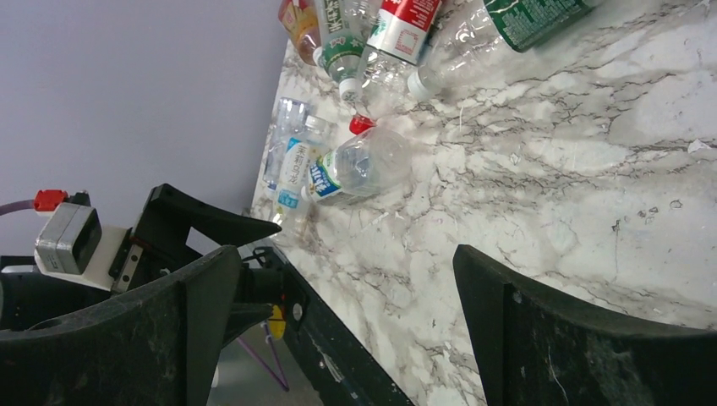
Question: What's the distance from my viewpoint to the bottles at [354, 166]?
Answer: The z-distance from the camera to the bottles at [354, 166] is 41.4 cm.

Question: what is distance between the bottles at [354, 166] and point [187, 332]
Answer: The straight-line distance between the bottles at [354, 166] and point [187, 332] is 32.3 cm.

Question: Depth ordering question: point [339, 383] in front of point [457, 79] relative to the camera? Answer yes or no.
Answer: no

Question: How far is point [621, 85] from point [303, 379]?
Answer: The segment joining point [621, 85] and point [303, 379] has a length of 55.8 cm.

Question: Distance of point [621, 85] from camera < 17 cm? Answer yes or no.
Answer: no

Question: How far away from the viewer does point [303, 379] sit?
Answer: The z-distance from the camera to point [303, 379] is 58.1 cm.

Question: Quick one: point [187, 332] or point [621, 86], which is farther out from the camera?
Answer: Seen from the camera, of point [621, 86] and point [187, 332] the further one is point [621, 86].

